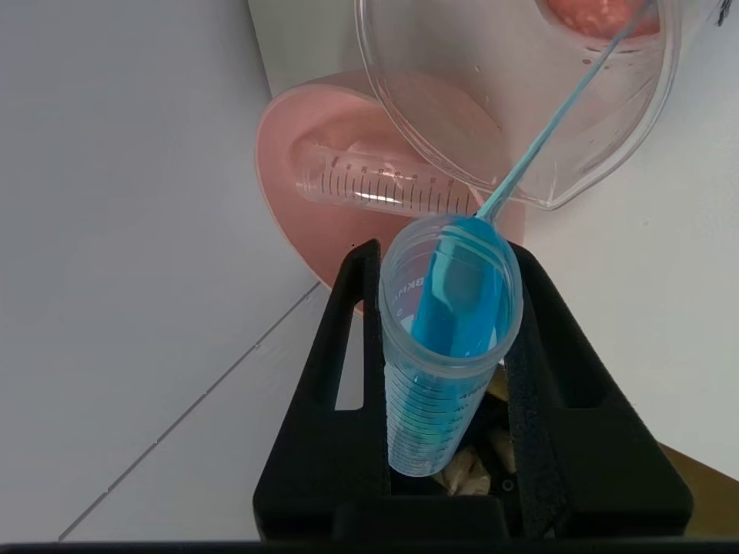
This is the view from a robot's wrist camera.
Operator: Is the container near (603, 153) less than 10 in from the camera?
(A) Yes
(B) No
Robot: A
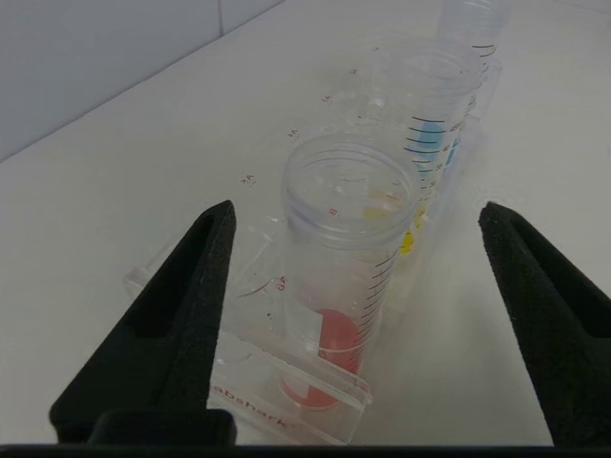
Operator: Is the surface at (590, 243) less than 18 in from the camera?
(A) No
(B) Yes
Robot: B
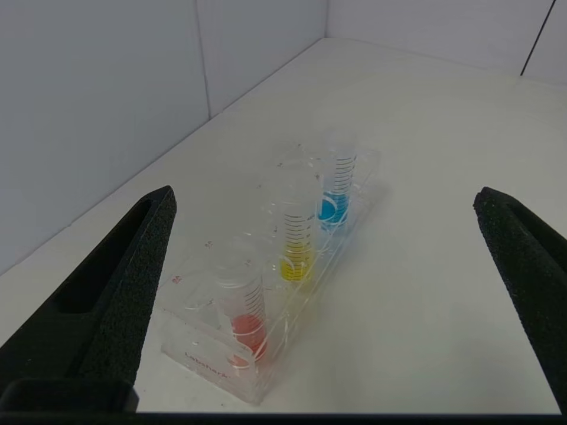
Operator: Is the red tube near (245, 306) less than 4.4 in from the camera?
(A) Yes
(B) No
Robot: B
